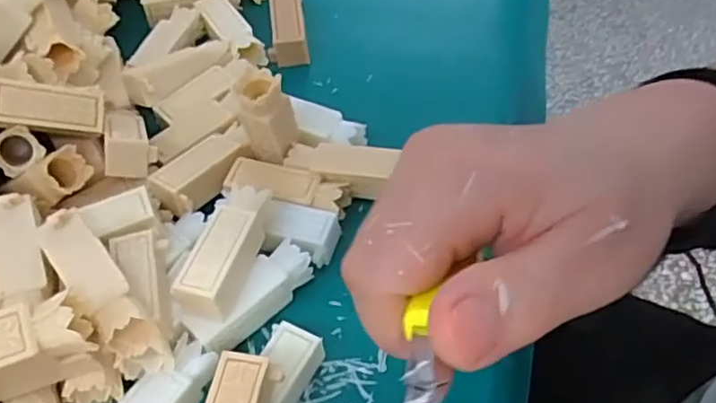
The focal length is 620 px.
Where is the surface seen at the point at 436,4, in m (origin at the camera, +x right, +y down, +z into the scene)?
(0.053, -0.132, 0.428)

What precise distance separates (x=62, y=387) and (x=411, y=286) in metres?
0.16

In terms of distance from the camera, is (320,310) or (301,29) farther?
(301,29)

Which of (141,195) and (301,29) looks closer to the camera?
(141,195)

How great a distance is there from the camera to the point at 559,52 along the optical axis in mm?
1435

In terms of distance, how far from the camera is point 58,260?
0.799ft

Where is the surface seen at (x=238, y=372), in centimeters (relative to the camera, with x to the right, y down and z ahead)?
(-4.6, 6.5, 23.7)

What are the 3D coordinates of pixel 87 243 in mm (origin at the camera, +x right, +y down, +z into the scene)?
(-107, 17, 250)

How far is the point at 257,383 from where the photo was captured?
9.24 inches

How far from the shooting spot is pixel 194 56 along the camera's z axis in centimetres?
37.2

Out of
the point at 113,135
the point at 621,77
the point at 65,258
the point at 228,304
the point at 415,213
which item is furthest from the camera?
the point at 621,77

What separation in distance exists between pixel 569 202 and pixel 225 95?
9.49 inches

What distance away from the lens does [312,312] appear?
0.29 metres

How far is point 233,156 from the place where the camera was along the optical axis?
32.6 centimetres

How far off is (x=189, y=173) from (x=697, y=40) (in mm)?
1433

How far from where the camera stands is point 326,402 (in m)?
0.27

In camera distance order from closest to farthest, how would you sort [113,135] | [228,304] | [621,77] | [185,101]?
[228,304]
[113,135]
[185,101]
[621,77]

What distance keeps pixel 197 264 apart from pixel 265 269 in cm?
3.4

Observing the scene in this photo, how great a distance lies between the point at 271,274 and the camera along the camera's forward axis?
0.930 ft

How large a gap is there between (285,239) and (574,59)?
4.223 ft

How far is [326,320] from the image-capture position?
0.953 ft

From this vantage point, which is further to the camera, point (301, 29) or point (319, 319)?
point (301, 29)

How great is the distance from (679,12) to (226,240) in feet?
5.01
